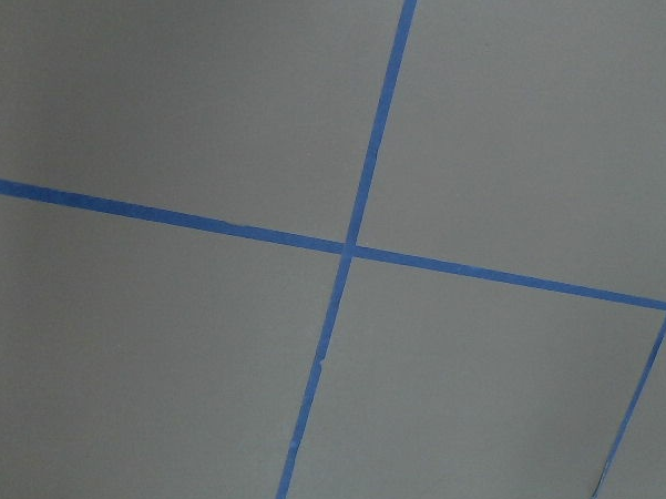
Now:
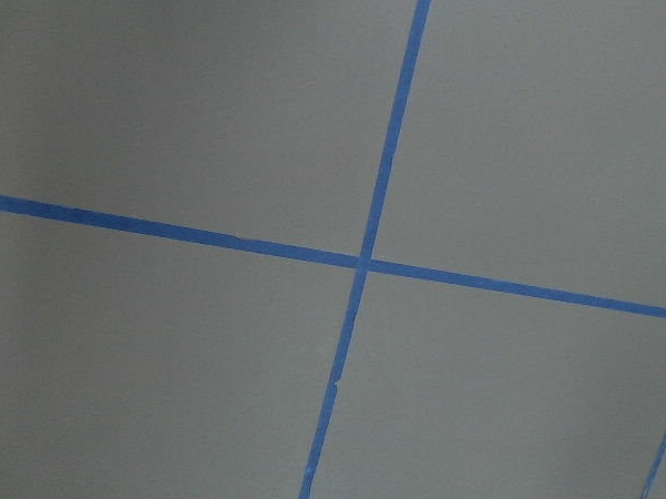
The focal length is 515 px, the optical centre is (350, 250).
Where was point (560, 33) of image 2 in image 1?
[539, 33]
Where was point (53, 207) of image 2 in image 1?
[51, 192]
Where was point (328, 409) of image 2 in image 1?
[312, 387]
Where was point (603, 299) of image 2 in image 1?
[572, 286]
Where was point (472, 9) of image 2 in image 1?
[456, 8]
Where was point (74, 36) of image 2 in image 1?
[73, 25]
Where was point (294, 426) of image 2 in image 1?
[280, 402]
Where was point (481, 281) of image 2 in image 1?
[459, 267]
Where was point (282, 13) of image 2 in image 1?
[274, 8]
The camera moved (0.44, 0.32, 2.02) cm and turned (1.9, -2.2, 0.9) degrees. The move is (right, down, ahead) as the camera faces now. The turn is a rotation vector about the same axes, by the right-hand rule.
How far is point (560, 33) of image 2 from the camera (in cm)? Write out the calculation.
Same point in image 1: (539, 33)
Lens distortion: small
With the camera's turn undone = (539, 33) rotated by (-1.9, 2.2, -0.9) degrees = (556, 47)
Shift in y = 47 - 33 = 14 px
Pixels from centre = 47 - 250 = -203 px
Depth = (focal length × move down - pixels from centre × move ahead) / shift = (515 × 0.32 - (-203) × 2.02) / 14 = (164.8 - (-410.06)) / 14 = 574.86 / 14 = 41.1 cm
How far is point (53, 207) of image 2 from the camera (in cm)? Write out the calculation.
Same point in image 1: (51, 192)
Lens distortion: small
With the camera's turn undone = (51, 192) rotated by (-1.9, 2.2, -0.9) degrees = (77, 215)
Shift in x = 77 - 53 = 24 px
Pixels from centre = 77 - 350 = -273 px
Depth = (focal length × move right - pixels from centre × move ahead) / shift = (515 × 0.44 - (-273) × 2.02) / 24 = (226.6 - (-551.46)) / 24 = 778.06 / 24 = 32.4 cm
